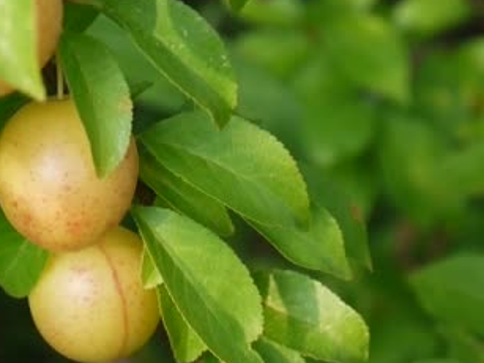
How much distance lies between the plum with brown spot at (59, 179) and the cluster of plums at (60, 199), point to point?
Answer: 4 millimetres
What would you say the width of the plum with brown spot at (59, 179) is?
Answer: 29 millimetres
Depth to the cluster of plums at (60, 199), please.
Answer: 413 millimetres
